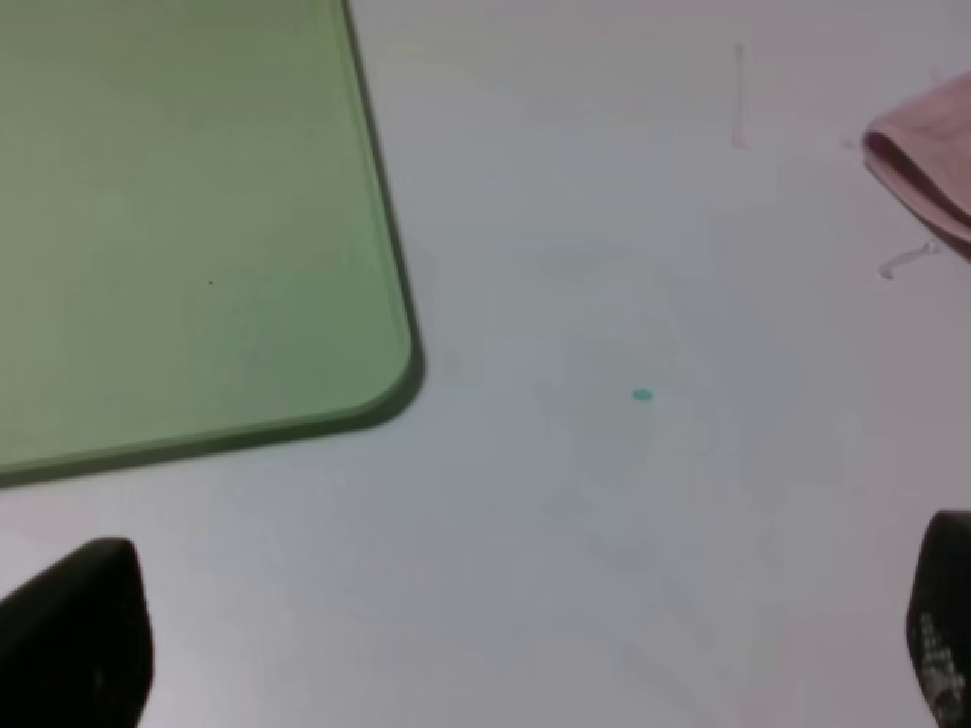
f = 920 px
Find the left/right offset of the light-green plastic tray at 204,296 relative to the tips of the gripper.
left 5.3 in
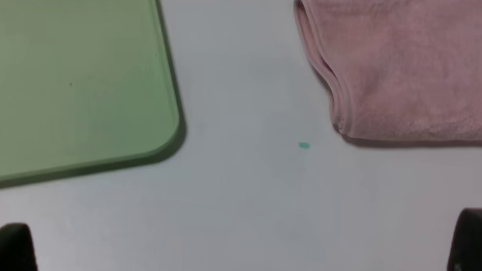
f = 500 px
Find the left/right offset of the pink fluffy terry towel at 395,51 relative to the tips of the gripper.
right 5.9 in
